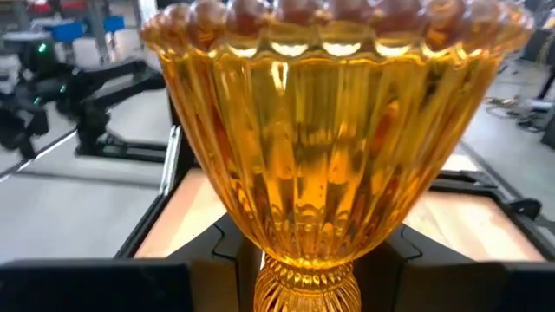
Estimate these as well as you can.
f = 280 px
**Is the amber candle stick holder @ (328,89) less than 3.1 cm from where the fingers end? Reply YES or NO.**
NO

